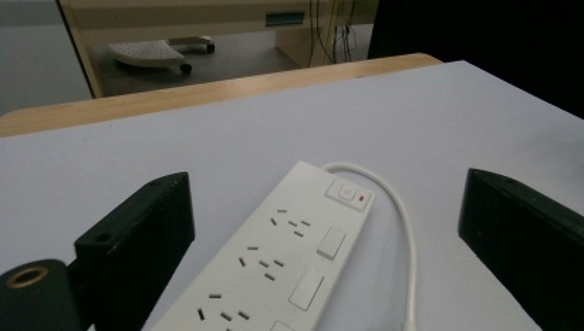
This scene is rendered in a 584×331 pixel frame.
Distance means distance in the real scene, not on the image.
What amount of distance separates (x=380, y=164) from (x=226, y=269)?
0.731 ft

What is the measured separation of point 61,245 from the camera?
0.248 m

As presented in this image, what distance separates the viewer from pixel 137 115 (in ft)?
1.372

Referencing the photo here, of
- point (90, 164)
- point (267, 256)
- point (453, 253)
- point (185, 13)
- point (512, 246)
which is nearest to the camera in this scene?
point (512, 246)

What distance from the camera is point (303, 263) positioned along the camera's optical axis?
0.750 ft

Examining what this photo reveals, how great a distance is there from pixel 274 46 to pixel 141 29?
1157mm

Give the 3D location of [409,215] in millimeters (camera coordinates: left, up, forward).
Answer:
(-118, -50, 307)

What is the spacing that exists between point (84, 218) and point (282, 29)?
150.9 cm

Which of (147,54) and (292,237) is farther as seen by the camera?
(147,54)

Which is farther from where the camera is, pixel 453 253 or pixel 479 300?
pixel 453 253

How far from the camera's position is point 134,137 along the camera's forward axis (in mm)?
358

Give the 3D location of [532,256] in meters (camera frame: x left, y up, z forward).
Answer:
(-0.057, -0.022, 0.072)

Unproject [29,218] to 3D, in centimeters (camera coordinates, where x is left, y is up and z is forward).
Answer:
(22.6, -4.5, 26.4)

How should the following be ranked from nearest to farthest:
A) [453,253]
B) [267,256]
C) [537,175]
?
[267,256] → [453,253] → [537,175]

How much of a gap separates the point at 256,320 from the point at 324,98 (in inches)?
13.69

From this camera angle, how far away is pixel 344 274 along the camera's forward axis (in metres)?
0.251

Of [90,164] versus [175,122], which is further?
[175,122]

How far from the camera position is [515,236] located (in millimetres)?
76

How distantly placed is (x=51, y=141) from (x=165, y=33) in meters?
1.172

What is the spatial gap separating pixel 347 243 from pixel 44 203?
0.887ft

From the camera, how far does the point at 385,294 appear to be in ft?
0.792

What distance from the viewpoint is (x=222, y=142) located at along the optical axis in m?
0.366

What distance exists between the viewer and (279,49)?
2.233 m
